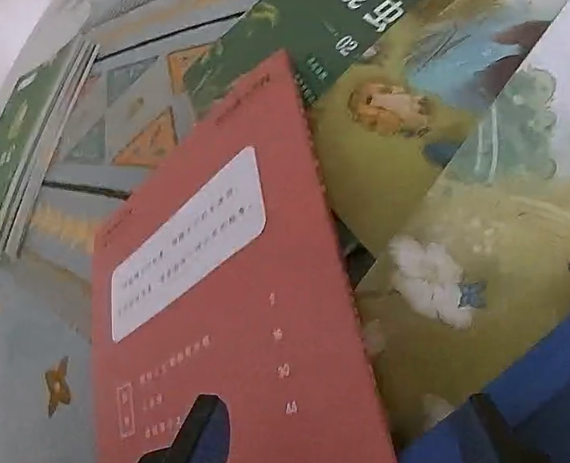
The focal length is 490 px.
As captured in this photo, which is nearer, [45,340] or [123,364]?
[123,364]

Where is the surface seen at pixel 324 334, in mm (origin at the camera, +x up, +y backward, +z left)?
(-31, -145, -12)

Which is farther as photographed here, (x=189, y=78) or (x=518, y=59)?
(x=189, y=78)

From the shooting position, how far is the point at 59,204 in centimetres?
35.9

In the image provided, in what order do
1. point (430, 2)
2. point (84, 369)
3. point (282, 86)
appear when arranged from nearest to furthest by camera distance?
point (430, 2) < point (282, 86) < point (84, 369)

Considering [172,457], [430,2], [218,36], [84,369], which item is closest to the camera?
[172,457]

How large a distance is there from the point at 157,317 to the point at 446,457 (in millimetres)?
138

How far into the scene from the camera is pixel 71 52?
425 millimetres

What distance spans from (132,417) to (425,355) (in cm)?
13.9

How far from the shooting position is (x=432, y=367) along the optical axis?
12.8 centimetres

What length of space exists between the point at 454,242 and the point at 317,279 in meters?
0.044

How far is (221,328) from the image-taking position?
17.8 centimetres

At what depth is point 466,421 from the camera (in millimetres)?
96

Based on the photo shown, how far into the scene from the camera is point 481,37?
5.97 inches

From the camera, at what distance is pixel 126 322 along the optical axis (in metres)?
0.226

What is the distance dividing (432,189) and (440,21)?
0.231ft

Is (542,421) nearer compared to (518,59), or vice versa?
(542,421)

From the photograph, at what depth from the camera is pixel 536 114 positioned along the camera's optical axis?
12.9 cm

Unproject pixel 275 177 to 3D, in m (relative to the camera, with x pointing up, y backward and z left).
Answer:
(0.020, -0.183, 0.004)

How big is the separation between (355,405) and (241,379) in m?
0.047

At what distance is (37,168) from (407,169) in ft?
1.186

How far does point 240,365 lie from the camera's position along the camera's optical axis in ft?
0.544

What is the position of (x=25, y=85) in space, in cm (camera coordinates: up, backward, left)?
(17.3, -49.7, 30.1)
